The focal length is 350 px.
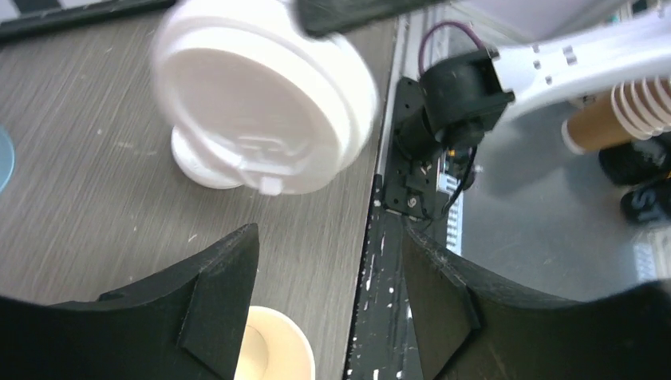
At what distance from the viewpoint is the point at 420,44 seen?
53.0cm

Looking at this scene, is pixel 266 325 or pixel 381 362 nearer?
pixel 266 325

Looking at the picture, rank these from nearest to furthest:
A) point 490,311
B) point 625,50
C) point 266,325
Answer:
point 490,311, point 266,325, point 625,50

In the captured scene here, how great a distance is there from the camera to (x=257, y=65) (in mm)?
103

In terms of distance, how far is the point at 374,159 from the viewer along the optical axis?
0.44 m

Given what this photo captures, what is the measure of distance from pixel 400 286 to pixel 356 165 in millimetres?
151

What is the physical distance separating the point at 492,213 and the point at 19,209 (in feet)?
1.70

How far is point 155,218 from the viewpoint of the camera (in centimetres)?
32.5

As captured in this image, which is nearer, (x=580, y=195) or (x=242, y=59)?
(x=242, y=59)

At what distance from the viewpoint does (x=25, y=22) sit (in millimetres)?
322

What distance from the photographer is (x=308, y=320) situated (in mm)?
345

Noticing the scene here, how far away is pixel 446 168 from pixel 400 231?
0.397 ft

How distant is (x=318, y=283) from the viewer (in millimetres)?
360

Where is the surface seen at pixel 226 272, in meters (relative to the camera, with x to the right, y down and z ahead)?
(-0.033, 0.025, 0.104)

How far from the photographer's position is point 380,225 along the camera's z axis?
407 mm

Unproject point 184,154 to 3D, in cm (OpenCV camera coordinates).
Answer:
(-14.3, -3.4, 32.5)

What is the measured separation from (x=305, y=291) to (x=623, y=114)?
504mm
